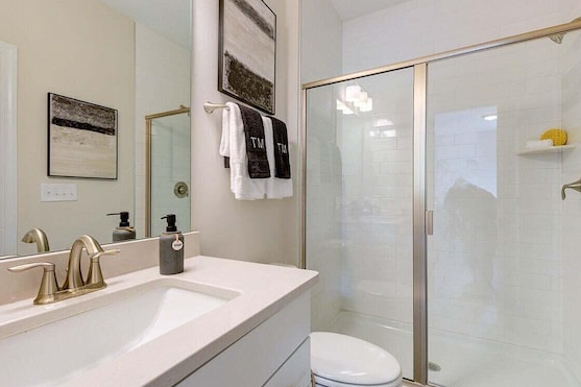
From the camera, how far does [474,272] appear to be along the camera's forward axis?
6.68 ft

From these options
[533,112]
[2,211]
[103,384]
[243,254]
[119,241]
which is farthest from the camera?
[533,112]

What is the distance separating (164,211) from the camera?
1071 millimetres

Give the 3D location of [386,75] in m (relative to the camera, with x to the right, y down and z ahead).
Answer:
(0.60, -0.74, 1.87)

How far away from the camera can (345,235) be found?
7.65 ft

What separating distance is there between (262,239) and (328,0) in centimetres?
194

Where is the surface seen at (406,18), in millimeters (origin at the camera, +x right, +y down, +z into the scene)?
(920, -1393, 2375)

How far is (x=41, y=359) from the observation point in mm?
549

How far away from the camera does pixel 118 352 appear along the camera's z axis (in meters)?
0.66

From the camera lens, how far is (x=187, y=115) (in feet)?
3.85

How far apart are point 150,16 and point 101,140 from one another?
499 millimetres

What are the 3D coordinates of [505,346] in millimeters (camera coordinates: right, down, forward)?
(1377, 986, 1882)

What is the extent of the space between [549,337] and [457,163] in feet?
3.97

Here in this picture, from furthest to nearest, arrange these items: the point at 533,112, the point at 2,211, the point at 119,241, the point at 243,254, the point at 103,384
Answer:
the point at 533,112, the point at 243,254, the point at 119,241, the point at 2,211, the point at 103,384

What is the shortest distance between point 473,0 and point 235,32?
1878 mm

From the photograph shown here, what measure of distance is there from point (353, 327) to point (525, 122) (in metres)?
1.81

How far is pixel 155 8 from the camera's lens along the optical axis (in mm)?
1056

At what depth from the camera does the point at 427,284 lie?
64.6 inches

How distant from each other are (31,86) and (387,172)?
2011 mm

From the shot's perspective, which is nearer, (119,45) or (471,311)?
(119,45)

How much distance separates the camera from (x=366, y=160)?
2279 mm

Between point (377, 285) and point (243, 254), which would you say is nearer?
point (243, 254)
